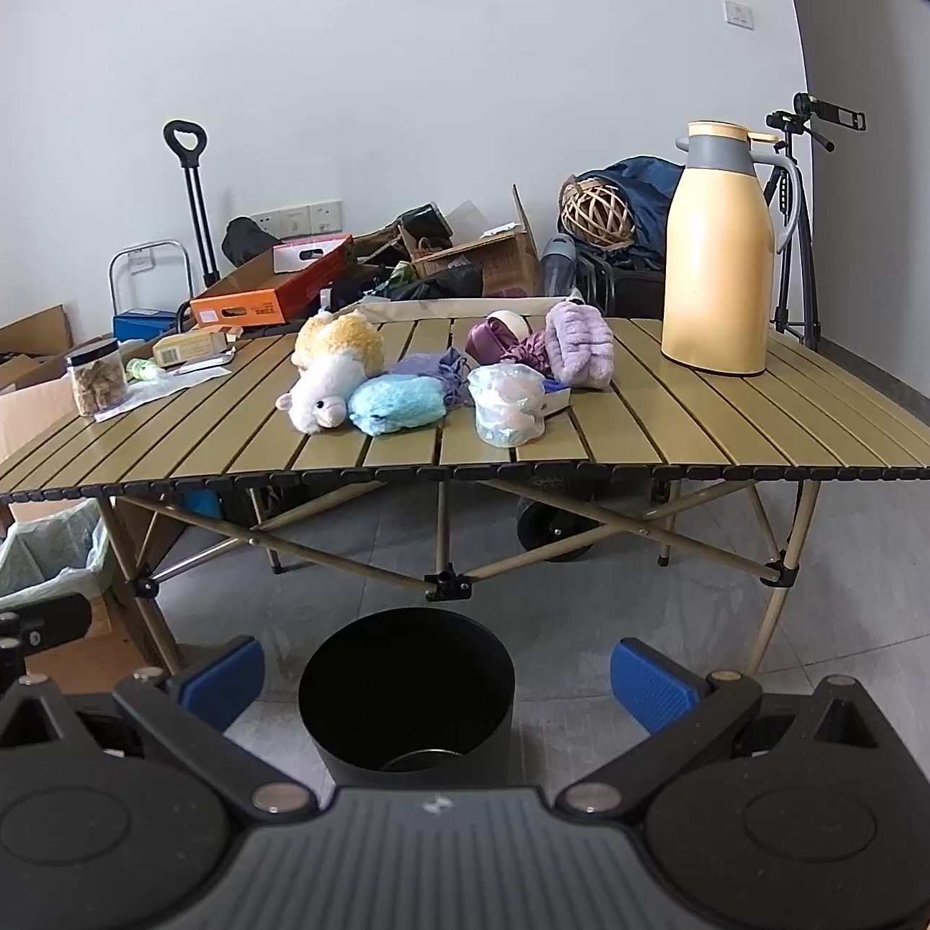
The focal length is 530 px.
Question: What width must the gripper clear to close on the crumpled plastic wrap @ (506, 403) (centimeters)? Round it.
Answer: about 6 cm

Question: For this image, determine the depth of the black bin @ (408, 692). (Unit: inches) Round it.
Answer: about 25 in

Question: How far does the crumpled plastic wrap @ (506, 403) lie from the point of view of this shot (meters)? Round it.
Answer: about 0.40 m

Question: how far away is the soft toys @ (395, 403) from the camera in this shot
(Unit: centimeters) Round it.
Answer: about 44 cm

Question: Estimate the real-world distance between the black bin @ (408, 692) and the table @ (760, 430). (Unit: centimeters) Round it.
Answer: about 50 cm

